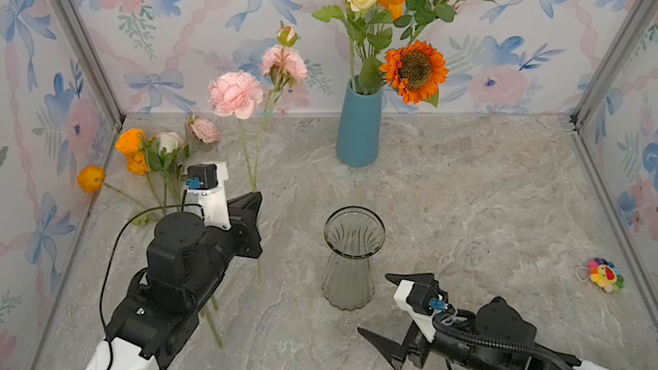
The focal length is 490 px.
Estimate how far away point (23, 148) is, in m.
0.89
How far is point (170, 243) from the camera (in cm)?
54.3
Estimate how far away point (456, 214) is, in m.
1.06
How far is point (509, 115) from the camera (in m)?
1.26
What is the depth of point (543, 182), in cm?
110.9
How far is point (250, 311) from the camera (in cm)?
91.9
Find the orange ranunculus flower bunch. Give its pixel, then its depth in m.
(130, 143), 1.116 m
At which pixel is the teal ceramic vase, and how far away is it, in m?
(359, 127), 1.090 m
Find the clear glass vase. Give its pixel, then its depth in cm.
(348, 272), 90.9 cm
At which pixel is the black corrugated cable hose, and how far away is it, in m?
(554, 356), 0.520 m
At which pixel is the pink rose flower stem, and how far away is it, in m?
(211, 134), 1.147 m
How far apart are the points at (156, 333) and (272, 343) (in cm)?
38.8
